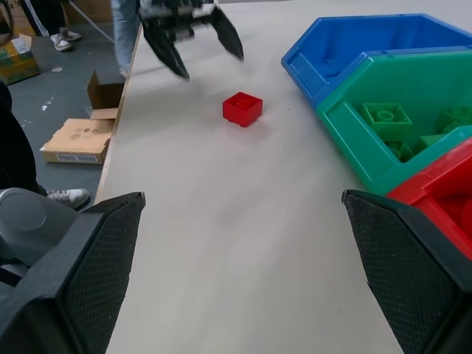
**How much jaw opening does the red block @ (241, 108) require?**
3.9 cm

